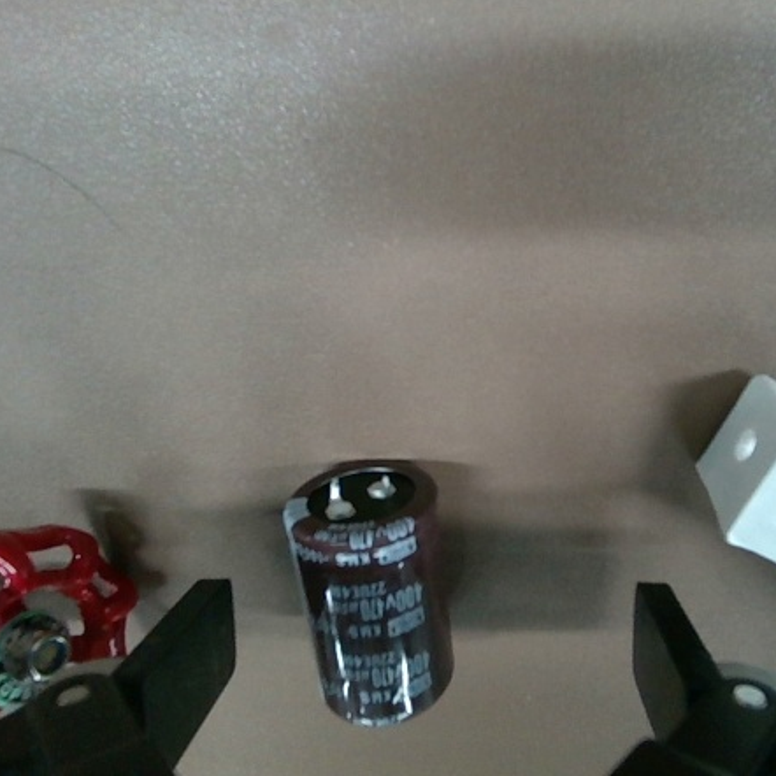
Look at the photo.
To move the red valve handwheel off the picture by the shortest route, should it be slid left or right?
left
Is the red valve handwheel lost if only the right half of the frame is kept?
yes
